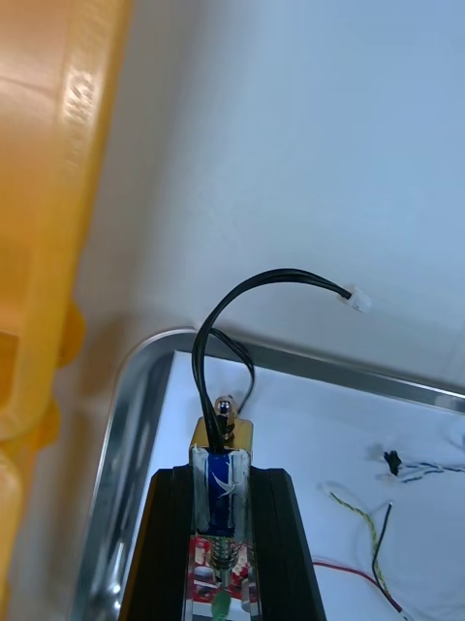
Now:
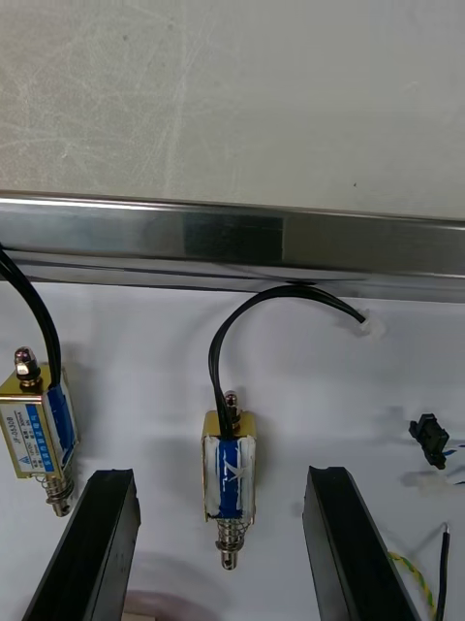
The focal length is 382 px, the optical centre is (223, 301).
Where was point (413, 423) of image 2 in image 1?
[386, 453]
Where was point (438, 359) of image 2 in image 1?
[403, 425]
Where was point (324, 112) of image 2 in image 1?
[378, 313]
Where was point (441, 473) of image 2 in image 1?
[394, 476]
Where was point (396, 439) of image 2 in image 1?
[376, 459]
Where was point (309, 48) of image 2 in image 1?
[378, 287]
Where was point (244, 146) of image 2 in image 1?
[340, 321]
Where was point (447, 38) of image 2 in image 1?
[435, 294]
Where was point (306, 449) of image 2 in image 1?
[334, 457]
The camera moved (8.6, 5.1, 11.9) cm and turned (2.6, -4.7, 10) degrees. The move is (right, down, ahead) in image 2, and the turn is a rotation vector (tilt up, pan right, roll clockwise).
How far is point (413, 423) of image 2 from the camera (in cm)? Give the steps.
In image 1: (386, 453)
Lens distortion: small
With the camera's turn undone = (386, 453) rotated by (-2.6, 4.7, -10) degrees = (455, 445)
Shift in x = 455 - 413 = 42 px
Pixels from centre = 455 - 223 = 232 px
Depth = (focal length * move right - pixels from centre * move ahead) / shift = (382 * 8.6 - 232 * 11.9) / 42 = (3285.2 - 2760.8) / 42 = 524.4 / 42 = 12.5 cm
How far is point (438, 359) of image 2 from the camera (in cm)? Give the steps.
In image 1: (403, 425)
Lens distortion: small
With the camera's turn undone = (403, 425) rotated by (-2.6, 4.7, -10) degrees = (468, 412)
Shift in y = 412 - 359 = 53 px
Pixels from centre = 412 - 301 = 111 px
Depth = (focal length * move down - pixels from centre * move ahead) / shift = (382 * 5.1 - 111 * 11.9) / 53 = (1948.2 - 1320.9) / 53 = 627.3 / 53 = 11.8 cm
